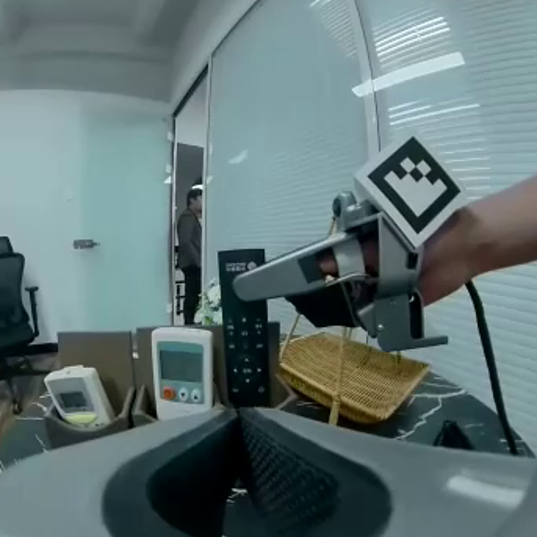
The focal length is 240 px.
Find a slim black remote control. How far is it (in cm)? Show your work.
Location: (245, 327)
Opposite edges: (222, 329), (268, 326)
Span in pixels = sqrt((268 - 222)**2 + (329 - 326)**2) = 46 px
Real span ~ 4.1 cm
Distance from the camera = focal length * real span / span in pixels = 240 * 4.1 / 46 = 21.4 cm
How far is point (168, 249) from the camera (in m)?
2.254
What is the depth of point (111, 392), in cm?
22.4
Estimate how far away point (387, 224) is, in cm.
13.5
